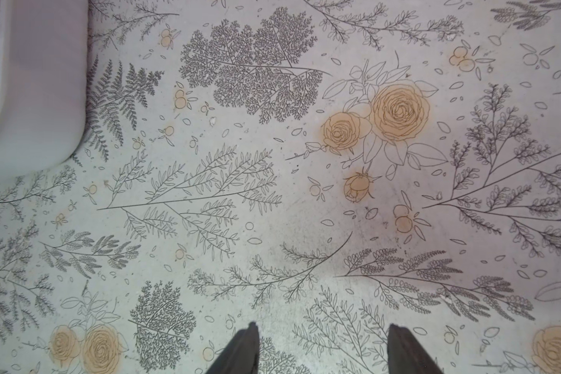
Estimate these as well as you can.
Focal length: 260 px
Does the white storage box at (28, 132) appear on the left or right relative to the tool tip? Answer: left
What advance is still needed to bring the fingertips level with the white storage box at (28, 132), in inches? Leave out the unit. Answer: 5.5
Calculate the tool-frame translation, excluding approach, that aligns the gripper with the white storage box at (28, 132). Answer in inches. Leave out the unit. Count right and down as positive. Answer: (-9.1, -1.6)
